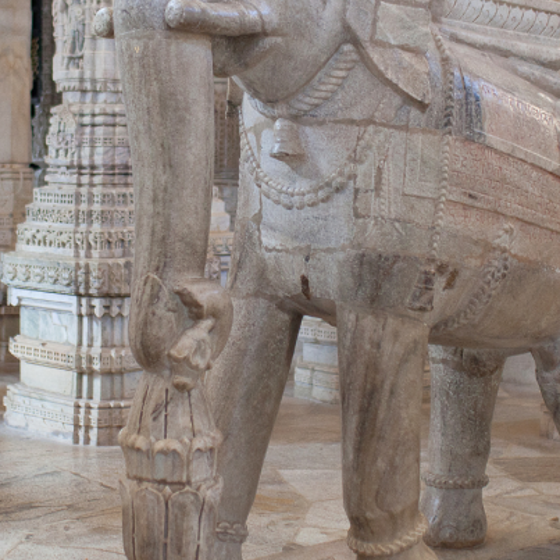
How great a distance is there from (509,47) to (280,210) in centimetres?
81

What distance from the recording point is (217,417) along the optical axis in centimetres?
282

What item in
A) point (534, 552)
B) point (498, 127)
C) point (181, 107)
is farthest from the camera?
point (534, 552)

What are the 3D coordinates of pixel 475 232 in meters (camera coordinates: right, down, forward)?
(0.44, -0.11, 2.69)

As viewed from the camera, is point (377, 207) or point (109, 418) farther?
point (109, 418)

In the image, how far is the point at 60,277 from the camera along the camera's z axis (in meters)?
6.11

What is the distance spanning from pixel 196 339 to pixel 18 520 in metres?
2.69

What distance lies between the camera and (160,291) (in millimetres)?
2357

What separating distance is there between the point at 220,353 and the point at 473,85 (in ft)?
2.76

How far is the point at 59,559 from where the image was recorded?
14.0 feet

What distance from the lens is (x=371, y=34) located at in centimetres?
252

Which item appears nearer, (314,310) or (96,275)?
(314,310)

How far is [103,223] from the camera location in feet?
20.0

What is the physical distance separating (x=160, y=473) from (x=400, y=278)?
678mm

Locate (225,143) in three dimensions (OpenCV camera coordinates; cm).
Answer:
(-49, -123, 1062)

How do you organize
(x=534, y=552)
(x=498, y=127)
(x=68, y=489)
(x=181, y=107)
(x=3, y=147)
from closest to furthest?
(x=181, y=107) < (x=498, y=127) < (x=534, y=552) < (x=68, y=489) < (x=3, y=147)

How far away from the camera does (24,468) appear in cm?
559

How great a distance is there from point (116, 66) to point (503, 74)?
3.59 meters

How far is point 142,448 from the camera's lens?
7.79 feet

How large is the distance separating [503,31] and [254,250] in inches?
35.0

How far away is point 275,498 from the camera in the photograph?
5.18 m

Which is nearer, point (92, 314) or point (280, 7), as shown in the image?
point (280, 7)

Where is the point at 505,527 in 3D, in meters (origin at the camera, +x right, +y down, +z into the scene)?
(0.68, 0.74, 3.61)
